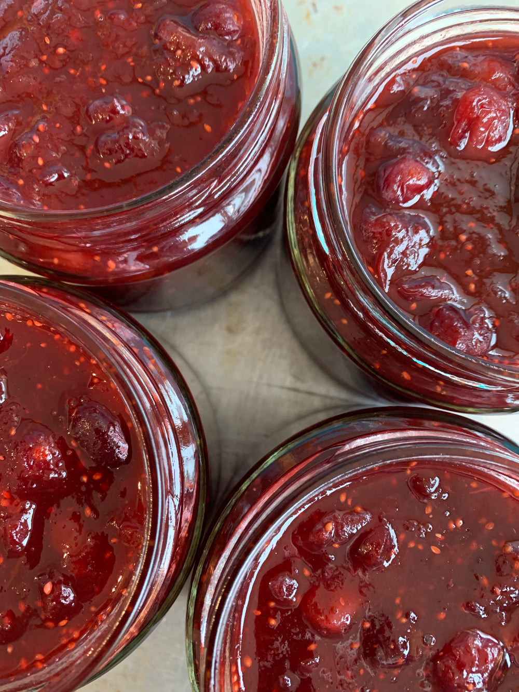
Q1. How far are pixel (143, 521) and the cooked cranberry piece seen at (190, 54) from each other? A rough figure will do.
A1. 9 centimeters

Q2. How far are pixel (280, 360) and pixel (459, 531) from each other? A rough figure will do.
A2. 7 centimeters

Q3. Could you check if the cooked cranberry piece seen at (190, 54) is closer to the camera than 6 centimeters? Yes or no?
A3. no

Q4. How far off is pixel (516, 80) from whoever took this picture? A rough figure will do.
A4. 15 centimeters

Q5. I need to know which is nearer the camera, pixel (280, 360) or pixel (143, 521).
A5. pixel (143, 521)

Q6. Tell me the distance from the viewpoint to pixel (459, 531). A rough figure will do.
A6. 14 centimeters

